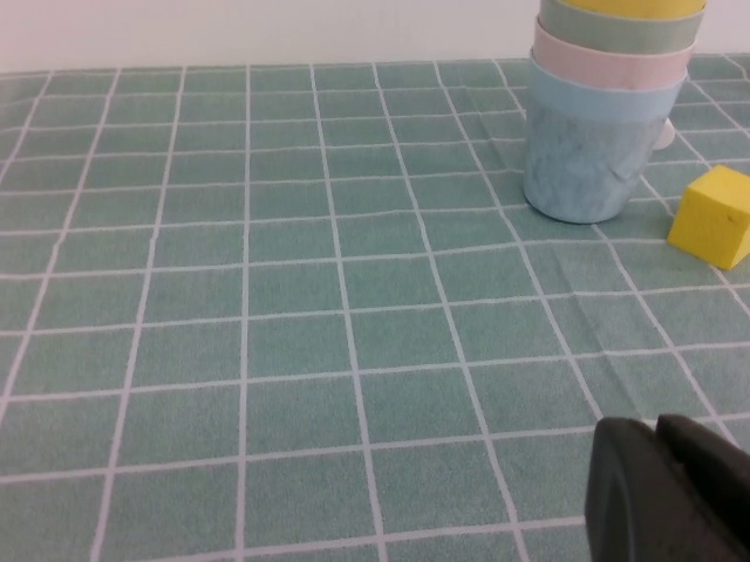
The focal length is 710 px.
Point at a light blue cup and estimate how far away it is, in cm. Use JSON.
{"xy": [592, 137], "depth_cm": 36.5}
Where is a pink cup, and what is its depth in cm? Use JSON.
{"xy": [587, 67], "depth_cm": 34.5}
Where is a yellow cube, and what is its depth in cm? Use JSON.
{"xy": [711, 221], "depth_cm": 36.7}
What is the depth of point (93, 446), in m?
0.277
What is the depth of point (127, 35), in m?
0.551
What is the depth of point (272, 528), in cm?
25.2
